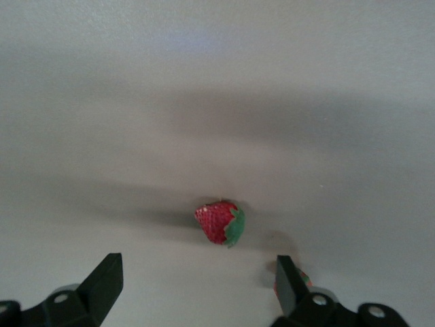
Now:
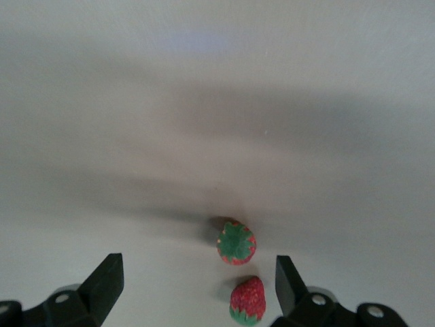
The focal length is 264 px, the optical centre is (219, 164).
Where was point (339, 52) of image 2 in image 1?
[395, 112]
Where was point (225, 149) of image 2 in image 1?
[284, 202]
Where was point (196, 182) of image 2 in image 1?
[255, 232]
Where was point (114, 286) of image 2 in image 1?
on the gripper
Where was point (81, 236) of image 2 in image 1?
[140, 284]
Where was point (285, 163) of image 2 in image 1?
[341, 211]
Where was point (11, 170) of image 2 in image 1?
[78, 227]
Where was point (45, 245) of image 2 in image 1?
hidden
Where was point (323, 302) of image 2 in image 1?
on the gripper
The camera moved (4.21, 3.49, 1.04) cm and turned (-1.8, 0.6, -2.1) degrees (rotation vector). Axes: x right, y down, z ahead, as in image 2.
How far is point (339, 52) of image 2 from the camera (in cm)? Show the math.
In image 1: (395, 112)
Lens distortion: small
Corrected for the turn = (395, 112) rotated by (1.8, -0.6, 2.1) degrees = (394, 110)
Disparity in y = 110 - 52 = 58 px
Pixels from centre = 110 - 164 = -54 px
Depth = (focal length * move down - pixels from centre * move ahead) / disparity = (264 * 3.49 - (-54) * 1.04) / 58 = (921.36 - (-56.16)) / 58 = 977.52 / 58 = 16.9 cm
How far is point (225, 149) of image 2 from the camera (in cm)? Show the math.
In image 1: (284, 202)
Lens distortion: small
Corrected for the turn = (284, 202) rotated by (1.8, -0.6, 2.1) degrees = (280, 196)
Disparity in x = 280 - 225 = 55 px
Pixels from centre = 280 - 219 = 61 px
Depth = (focal length * move right - pixels from centre * move ahead) / disparity = (264 * 4.21 - 61 * 1.04) / 55 = (1111.44 - 63.44) / 55 = 1048 / 55 = 19.1 cm
